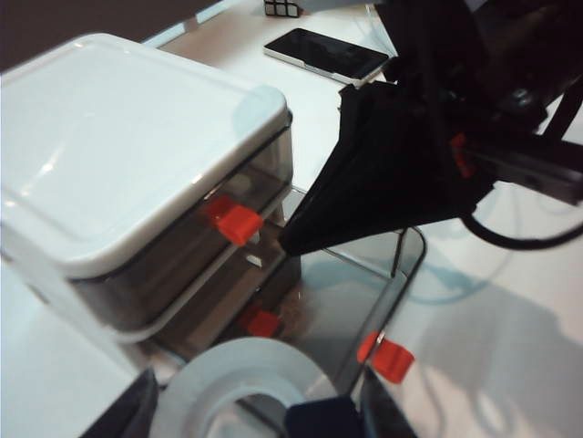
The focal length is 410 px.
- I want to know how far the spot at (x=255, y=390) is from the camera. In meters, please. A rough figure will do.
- approx. 0.11 m
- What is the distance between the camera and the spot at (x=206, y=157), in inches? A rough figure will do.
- approx. 7 in
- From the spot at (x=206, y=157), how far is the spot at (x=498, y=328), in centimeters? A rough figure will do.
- approx. 23 cm
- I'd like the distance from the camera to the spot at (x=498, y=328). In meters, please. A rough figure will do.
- approx. 0.29 m
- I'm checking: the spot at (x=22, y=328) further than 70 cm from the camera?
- no
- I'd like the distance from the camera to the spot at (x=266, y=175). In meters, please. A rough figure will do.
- approx. 0.22 m
